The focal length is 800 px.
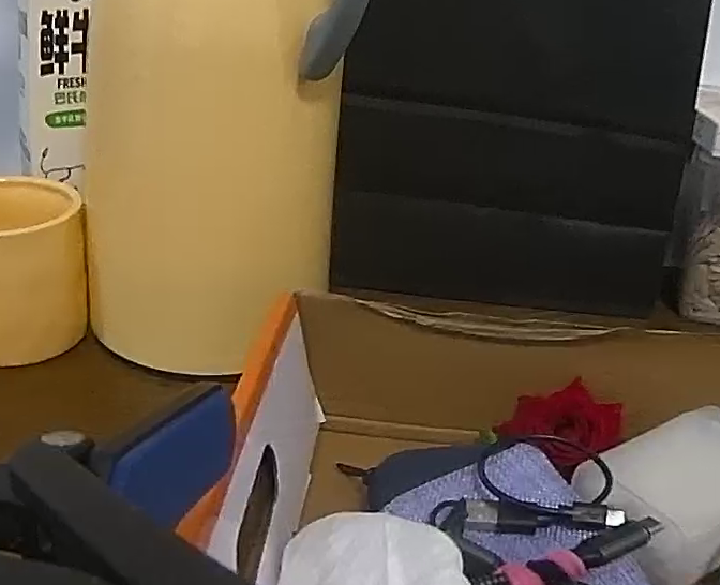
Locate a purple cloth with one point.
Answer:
(497, 490)

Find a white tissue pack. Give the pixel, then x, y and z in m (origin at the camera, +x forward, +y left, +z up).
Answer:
(374, 565), at (0.238, -0.002, -0.084)

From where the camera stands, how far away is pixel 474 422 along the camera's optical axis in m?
0.37

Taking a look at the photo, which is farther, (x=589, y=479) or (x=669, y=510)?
(x=589, y=479)

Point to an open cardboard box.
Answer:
(604, 366)

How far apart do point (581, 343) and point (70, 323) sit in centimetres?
26.8

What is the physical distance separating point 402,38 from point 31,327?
28.4cm

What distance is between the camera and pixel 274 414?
307 mm

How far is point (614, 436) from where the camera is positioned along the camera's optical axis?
0.34m

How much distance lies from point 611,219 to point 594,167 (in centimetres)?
3.7

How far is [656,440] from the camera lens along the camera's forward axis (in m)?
0.31

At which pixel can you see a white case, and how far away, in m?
[685, 452], 0.300 m

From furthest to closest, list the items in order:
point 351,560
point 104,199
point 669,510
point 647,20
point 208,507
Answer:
point 647,20 > point 104,199 > point 669,510 > point 351,560 > point 208,507

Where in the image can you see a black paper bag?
[529,56]

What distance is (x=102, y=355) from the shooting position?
42.7cm

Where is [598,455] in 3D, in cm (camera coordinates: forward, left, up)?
(30.8, -9.4, -6.7)

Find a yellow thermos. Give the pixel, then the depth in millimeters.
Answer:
(219,120), 367 millimeters

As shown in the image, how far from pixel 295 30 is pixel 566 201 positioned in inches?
9.06

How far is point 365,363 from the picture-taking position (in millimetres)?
366

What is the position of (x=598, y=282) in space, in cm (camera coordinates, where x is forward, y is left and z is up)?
(52.1, -15.9, 0.5)

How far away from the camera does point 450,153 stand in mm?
508

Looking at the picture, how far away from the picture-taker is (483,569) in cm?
23.6

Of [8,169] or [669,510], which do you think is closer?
[669,510]
